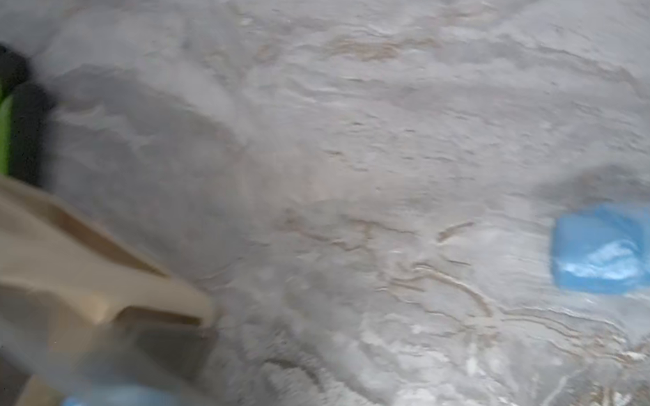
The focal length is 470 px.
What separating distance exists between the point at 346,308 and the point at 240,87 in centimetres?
16.1

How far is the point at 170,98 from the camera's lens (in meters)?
0.359

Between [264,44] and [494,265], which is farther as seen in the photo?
[264,44]

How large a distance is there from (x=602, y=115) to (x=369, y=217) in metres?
0.145

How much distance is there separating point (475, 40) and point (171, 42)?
215mm

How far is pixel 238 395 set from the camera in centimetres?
27.7

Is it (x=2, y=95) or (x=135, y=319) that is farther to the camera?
(x=2, y=95)

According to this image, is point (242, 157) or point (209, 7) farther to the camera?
point (209, 7)

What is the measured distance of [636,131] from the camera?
0.242 m

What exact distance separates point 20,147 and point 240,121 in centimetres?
15.9

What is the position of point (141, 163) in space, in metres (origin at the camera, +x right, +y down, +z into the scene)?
(-0.120, -0.022, 0.351)

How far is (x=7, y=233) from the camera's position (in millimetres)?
214

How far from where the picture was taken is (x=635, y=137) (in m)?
0.241

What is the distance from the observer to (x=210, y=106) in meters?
0.346

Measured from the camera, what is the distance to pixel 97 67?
390 mm

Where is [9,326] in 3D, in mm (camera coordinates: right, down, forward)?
(-101, 39, 169)

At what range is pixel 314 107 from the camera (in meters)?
0.318

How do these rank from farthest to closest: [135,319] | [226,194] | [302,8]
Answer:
[302,8] → [226,194] → [135,319]

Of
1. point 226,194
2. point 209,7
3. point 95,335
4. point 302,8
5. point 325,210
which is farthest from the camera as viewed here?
point 209,7

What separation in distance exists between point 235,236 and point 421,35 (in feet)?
0.548

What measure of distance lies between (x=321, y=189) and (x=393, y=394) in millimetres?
124

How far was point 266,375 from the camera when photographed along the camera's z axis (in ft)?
0.901

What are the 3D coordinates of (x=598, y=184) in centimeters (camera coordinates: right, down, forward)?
(15.2, -1.1, 24.1)
